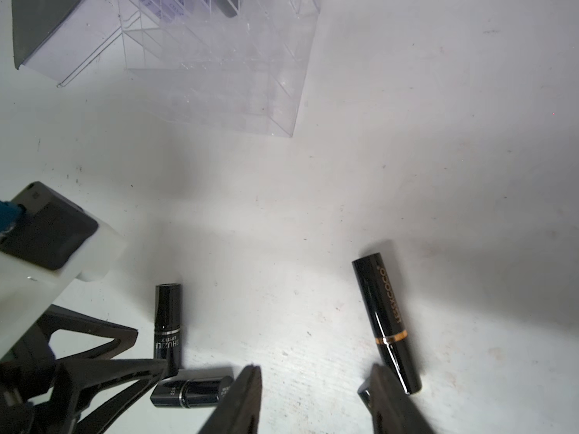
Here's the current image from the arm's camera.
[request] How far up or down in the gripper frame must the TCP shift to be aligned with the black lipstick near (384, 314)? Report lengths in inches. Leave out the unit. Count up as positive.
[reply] -1.0
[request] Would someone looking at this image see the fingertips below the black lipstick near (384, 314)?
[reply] yes
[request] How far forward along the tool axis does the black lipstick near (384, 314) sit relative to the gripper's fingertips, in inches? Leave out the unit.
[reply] 2.3
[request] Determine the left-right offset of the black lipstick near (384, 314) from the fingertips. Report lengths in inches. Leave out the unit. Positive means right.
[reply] 1.7
